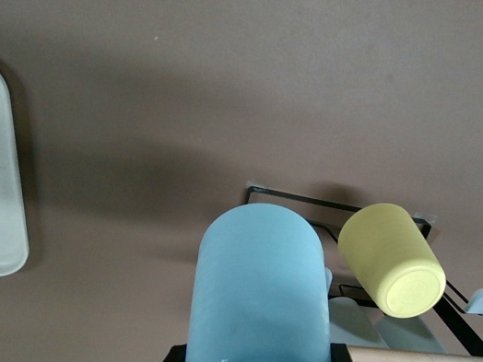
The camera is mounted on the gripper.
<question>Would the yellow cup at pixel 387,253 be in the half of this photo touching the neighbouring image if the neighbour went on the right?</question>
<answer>yes</answer>
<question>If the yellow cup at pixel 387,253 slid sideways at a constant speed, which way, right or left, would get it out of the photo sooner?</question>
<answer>right</answer>
